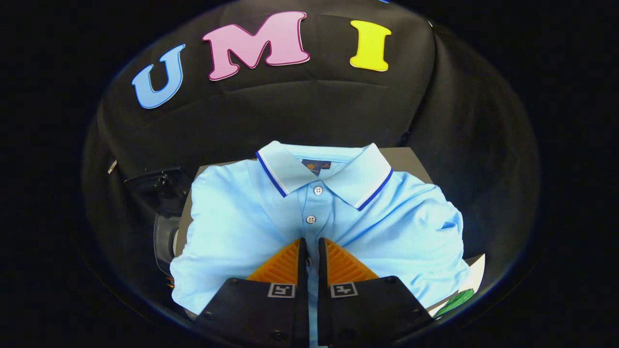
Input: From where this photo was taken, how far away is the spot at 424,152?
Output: 26 inches
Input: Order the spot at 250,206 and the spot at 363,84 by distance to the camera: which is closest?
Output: The spot at 250,206
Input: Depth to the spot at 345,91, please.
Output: 20 inches
